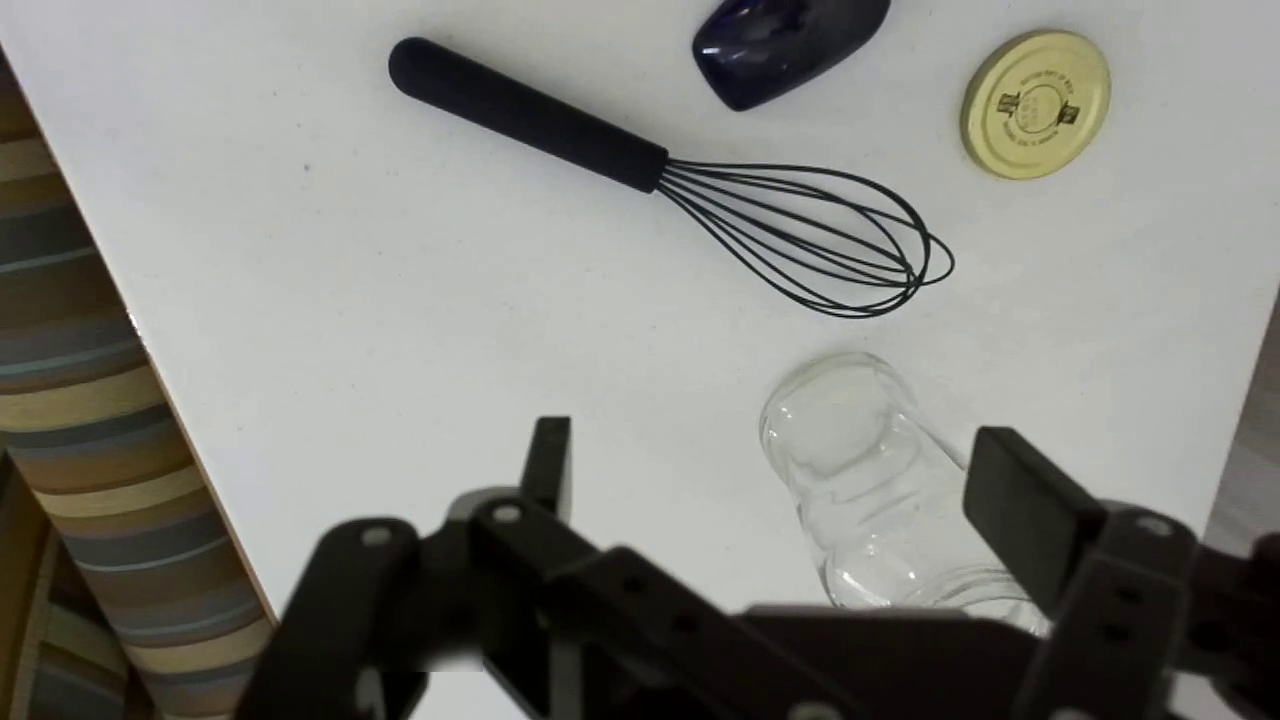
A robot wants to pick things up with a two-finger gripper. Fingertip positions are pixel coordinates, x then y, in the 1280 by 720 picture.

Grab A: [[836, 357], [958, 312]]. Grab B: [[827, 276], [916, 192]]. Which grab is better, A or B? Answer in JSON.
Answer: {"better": "B", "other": "misses"}

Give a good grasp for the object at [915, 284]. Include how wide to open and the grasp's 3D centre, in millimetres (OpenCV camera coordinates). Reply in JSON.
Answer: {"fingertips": [[850, 254], [936, 224]], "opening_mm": 44, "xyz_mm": [126, -62, 365]}

